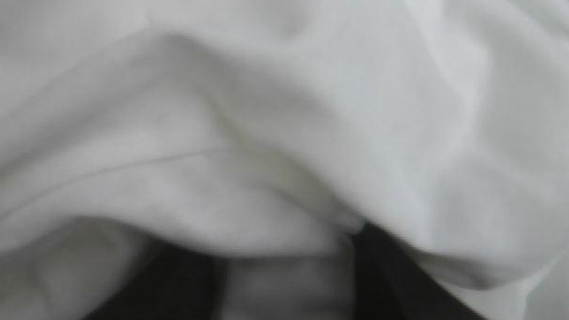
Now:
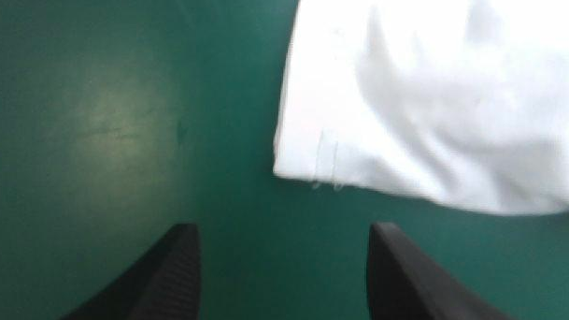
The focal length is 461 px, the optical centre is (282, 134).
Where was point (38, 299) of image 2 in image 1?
out of view
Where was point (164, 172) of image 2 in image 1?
out of view
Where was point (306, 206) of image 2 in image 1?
out of view
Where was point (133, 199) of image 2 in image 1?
out of view
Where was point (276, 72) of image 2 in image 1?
out of view
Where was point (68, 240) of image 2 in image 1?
out of view
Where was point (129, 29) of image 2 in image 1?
out of view
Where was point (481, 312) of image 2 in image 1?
on the gripper
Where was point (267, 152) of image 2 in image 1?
out of view
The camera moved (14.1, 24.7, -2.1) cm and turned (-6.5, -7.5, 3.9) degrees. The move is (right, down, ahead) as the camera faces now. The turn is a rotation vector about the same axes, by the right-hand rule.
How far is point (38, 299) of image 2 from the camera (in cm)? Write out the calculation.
Same point in image 1: out of view, so can't triangulate
Estimated depth ~ 18.5 cm
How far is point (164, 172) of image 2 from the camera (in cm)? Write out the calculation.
Same point in image 1: out of view, so can't triangulate
Estimated depth ~ 17.5 cm
